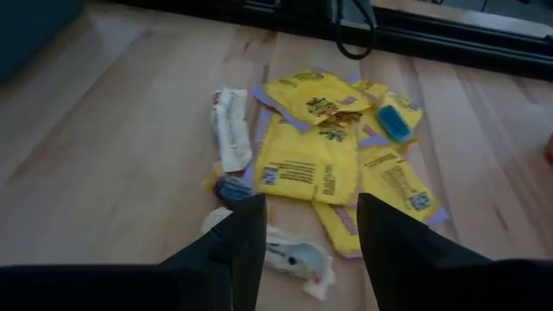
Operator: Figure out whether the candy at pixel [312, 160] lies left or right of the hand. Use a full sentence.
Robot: For alignment with the candy at pixel [312, 160], the direction of travel is right.
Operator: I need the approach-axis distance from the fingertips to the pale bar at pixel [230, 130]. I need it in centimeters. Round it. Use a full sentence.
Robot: Depth-wise, along the approach, the pale bar at pixel [230, 130] lies in front of the fingers by 9 centimeters.
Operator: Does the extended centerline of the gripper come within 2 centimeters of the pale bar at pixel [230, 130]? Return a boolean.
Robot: false
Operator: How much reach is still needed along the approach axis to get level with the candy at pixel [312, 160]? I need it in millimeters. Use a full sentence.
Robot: To be level with the candy at pixel [312, 160], the gripper must still advance 83 millimeters.
